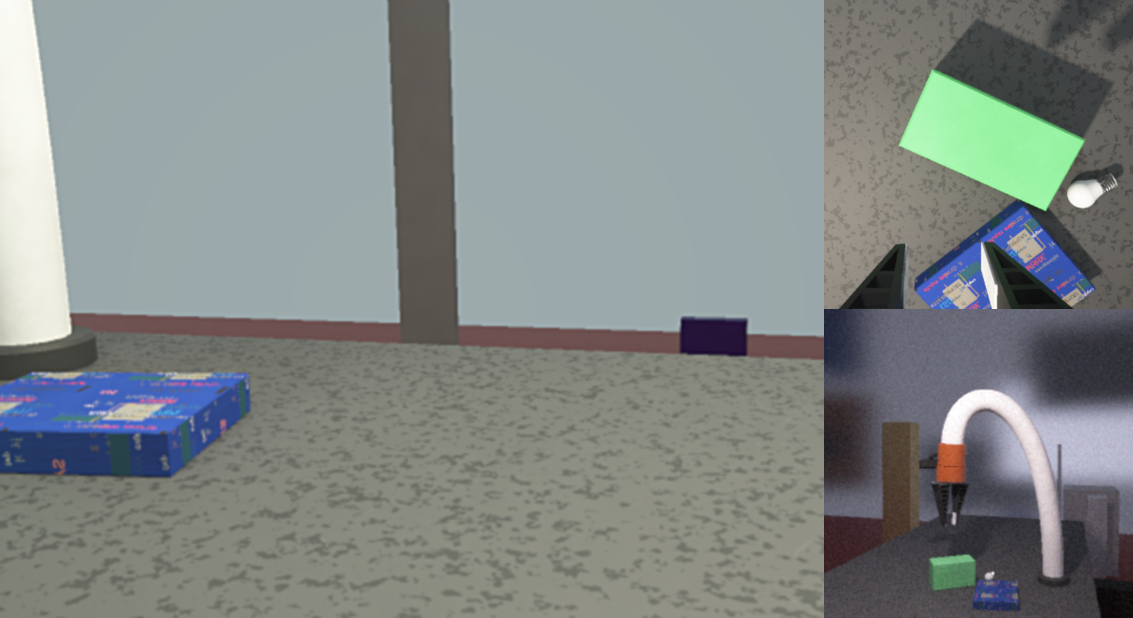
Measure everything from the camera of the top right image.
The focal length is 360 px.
fingertip distance (the block at (991,140)):
5 inches
side offset from the gripper to the box at (1022,242):
right: 3 inches
lateral gap from the fingertips to the bulb:
right: 5 inches
the bulb approach-axis distance ahead of gripper:
6 inches
